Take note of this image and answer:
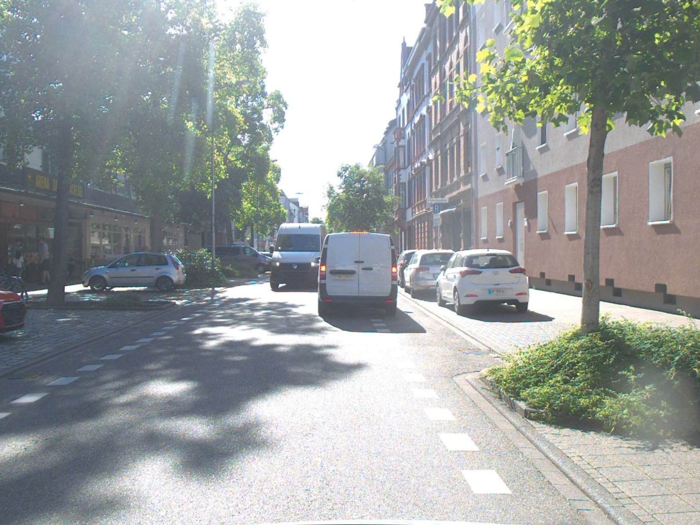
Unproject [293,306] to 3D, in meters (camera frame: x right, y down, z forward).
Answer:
(-1.51, 1.14, 18.92)

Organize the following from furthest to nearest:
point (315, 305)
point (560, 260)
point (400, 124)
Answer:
point (400, 124)
point (560, 260)
point (315, 305)

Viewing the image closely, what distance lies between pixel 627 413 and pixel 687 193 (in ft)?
32.4

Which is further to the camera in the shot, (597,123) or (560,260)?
(560,260)

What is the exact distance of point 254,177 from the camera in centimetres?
5540

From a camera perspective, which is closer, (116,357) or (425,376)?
(425,376)

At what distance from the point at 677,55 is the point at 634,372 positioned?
2.71 meters

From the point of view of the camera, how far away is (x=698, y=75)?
19.9 feet

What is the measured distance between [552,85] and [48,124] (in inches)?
638

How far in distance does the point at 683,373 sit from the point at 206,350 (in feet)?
23.5

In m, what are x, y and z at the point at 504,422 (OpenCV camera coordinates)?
(1.48, 1.46, 6.77)

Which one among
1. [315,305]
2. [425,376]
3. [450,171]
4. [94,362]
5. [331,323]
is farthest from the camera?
[450,171]

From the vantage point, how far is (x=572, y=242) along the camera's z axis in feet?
69.3

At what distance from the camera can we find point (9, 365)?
1010 centimetres

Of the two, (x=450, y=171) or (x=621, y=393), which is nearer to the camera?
(x=621, y=393)

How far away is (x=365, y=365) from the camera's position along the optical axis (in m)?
9.80

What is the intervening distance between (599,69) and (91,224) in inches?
1536

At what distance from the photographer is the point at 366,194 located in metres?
54.1

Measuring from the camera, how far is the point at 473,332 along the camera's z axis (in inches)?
528

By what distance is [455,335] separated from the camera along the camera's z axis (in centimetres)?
1325

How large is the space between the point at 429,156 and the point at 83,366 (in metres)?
41.8

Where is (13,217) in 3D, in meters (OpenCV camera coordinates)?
(-14.80, -1.89, 31.11)

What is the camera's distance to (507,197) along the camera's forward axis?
28709 millimetres
